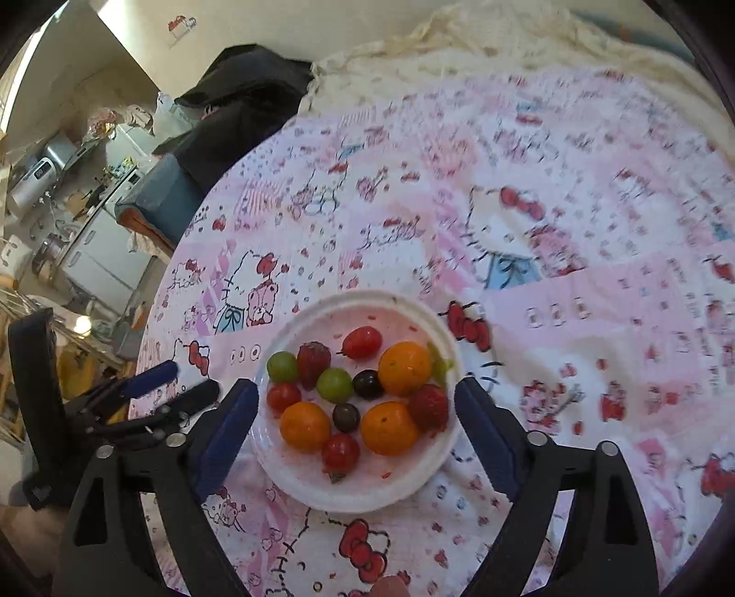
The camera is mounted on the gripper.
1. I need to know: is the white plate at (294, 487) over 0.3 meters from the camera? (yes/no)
No
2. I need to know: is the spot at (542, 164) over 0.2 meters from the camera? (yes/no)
Yes
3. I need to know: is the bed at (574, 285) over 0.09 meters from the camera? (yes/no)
Yes
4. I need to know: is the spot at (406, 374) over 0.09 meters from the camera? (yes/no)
Yes
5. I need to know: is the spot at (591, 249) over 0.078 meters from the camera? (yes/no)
Yes
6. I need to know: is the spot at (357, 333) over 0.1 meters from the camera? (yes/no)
Yes
